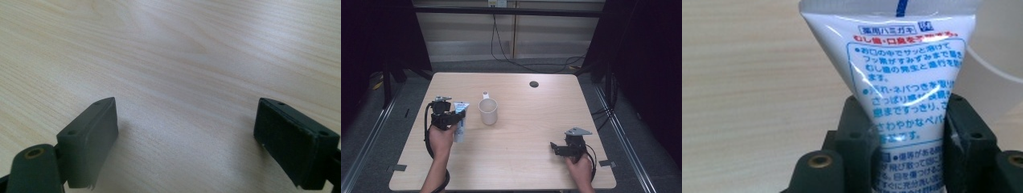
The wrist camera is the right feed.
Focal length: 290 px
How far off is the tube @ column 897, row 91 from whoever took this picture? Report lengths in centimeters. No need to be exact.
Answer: 9
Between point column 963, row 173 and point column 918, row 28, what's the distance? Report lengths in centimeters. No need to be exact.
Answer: 5
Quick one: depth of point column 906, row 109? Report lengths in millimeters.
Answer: 86
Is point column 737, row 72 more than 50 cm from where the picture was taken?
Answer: no
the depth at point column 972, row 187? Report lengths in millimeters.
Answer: 76
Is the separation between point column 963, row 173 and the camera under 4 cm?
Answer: no
